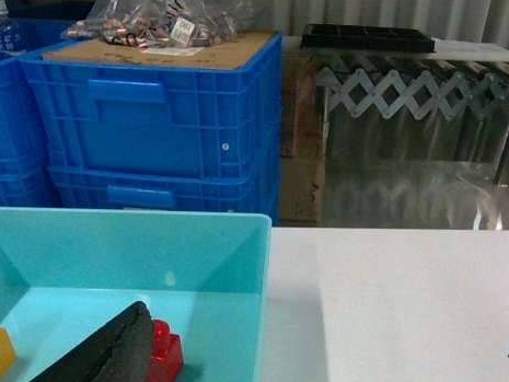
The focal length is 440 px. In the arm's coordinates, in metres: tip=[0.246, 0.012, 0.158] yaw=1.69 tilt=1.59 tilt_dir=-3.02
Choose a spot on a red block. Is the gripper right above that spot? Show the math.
Red block: at (165, 365)
Spot straight below the gripper: below the picture
Gap right in the picture ≈ -0.107 m
Gap up in the picture ≈ 0.184 m
Picture right, in the arm's axes = (cos(yaw), sin(yaw)) = (cos(1.69), sin(1.69)) = (-0.119, 0.993)
Picture up, in the arm's axes = (-sin(yaw), cos(yaw)) = (-0.993, -0.119)
Move = gap right × picture right + gap up × picture up = -0.107 × (-0.119, 0.993) + 0.184 × (-0.993, -0.119) = (-0.170, -0.128) m
Goal = tip + move = (0.246, 0.012) + (-0.170, -0.128) = (0.076, -0.116) m
Length of the move = √((-0.170)² + (-0.128)²) = 0.213 m
Lined up (within 0.02 m)? 0.213 ≥ 0.02, so no
